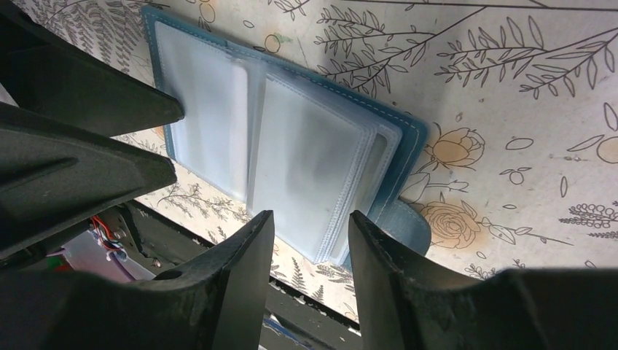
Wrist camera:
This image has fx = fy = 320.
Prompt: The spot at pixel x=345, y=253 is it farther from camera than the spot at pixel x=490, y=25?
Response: Yes.

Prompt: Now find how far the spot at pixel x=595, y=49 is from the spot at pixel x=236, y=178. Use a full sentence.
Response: From the spot at pixel x=236, y=178 to the spot at pixel x=595, y=49 it is 6.6 inches.

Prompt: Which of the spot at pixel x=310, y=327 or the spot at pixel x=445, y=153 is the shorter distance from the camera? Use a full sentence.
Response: In this photo, of the spot at pixel x=310, y=327 and the spot at pixel x=445, y=153, the one closer to the camera is the spot at pixel x=445, y=153.

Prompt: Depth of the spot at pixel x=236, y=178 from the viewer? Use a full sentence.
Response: In camera coordinates, the spot at pixel x=236, y=178 has a depth of 7.6 inches.

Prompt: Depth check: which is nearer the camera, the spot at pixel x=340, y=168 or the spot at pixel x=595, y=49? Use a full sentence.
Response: Of the spot at pixel x=340, y=168 and the spot at pixel x=595, y=49, the lower depth value goes to the spot at pixel x=595, y=49.

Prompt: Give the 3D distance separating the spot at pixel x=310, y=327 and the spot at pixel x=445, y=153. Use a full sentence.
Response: A string stretched from the spot at pixel x=310, y=327 to the spot at pixel x=445, y=153 would measure 7.8 inches.

